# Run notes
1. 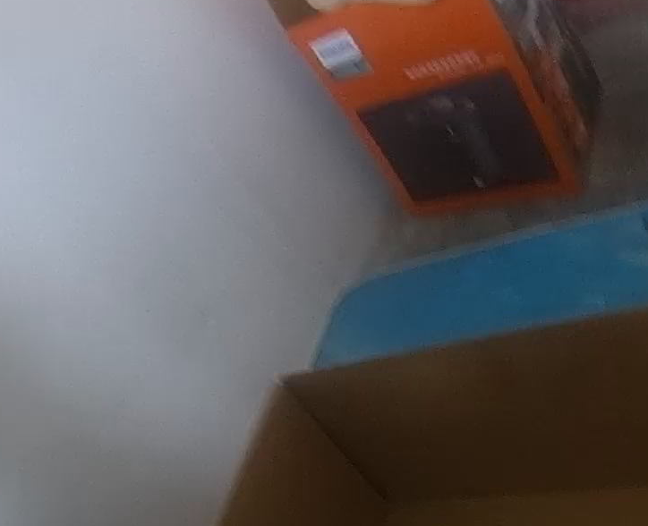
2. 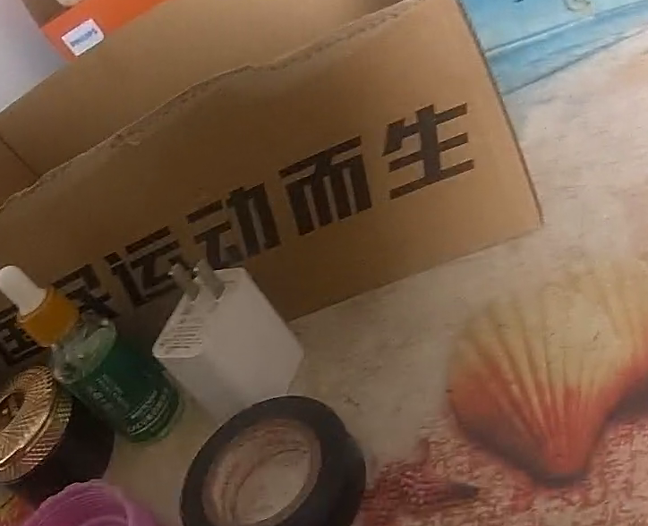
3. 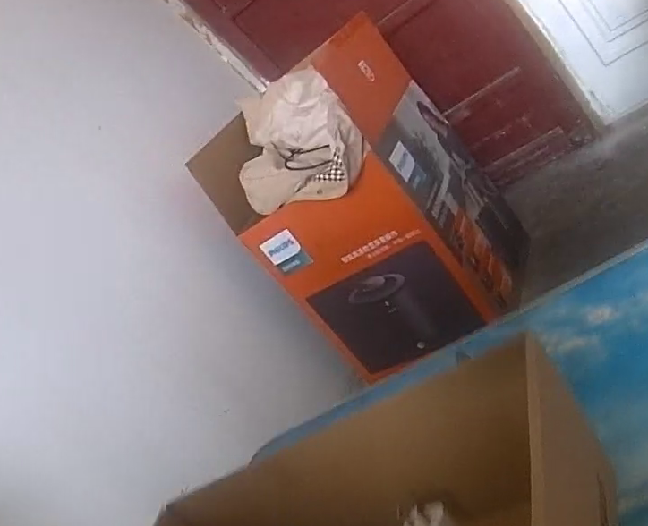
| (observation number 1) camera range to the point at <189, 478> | 98 centimeters. |
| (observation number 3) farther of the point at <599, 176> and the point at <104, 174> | The point at <599, 176>. |
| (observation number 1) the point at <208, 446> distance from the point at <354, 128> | 72 centimeters. |
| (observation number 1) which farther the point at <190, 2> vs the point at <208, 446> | The point at <190, 2>. |
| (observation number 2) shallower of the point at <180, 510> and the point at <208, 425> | The point at <180, 510>. |
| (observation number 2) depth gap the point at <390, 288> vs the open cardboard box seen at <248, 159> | 4 centimeters. |
